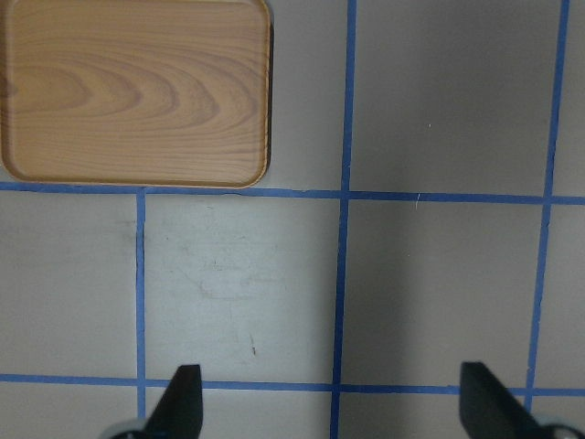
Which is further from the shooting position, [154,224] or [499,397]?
[154,224]

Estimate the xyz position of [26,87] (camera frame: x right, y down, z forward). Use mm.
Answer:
(-308, -154, 484)

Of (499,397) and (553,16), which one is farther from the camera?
(553,16)

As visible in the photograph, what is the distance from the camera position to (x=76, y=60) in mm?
482

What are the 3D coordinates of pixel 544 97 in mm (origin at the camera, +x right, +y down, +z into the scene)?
(290, -144, 492)

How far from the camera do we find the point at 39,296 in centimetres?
51.1

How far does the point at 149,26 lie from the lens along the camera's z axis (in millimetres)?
479

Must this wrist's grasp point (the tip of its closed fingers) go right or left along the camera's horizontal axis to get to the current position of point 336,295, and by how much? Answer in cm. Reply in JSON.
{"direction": "right", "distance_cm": 3.8}

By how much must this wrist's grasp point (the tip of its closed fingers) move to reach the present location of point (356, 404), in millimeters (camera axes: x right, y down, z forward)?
(65, 171, 367)

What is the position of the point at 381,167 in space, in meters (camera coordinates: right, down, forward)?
(0.102, -0.063, 0.498)

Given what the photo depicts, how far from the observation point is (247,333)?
51.7 centimetres

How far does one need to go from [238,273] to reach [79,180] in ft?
0.71

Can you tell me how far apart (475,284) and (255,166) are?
0.30 metres

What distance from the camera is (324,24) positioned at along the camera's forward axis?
481 mm

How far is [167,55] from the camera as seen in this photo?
482mm

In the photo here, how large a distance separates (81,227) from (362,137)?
0.35 m

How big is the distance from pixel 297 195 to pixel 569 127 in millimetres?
328

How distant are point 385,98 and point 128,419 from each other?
1.639ft

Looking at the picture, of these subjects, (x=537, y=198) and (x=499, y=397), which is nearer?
(x=499, y=397)

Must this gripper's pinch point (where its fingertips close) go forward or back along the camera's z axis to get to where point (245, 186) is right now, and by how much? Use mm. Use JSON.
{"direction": "forward", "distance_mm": 334}

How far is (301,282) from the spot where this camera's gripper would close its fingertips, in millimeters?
352

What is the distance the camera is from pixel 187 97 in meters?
0.49

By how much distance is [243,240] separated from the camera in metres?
0.51

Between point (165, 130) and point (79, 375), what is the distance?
0.32 m

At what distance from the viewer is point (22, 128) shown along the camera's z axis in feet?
1.60
